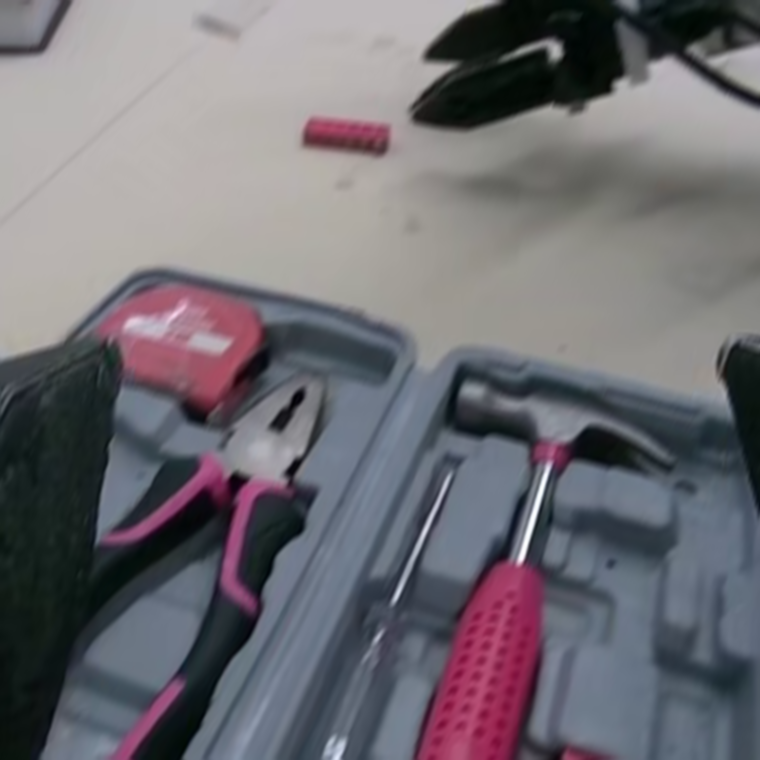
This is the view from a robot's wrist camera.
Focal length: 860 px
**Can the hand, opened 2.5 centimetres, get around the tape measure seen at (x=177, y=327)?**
Nope.

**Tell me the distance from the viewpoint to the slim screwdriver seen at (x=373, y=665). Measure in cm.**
Approx. 21.9 centimetres.

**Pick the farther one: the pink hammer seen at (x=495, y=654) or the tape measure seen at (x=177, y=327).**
The tape measure.

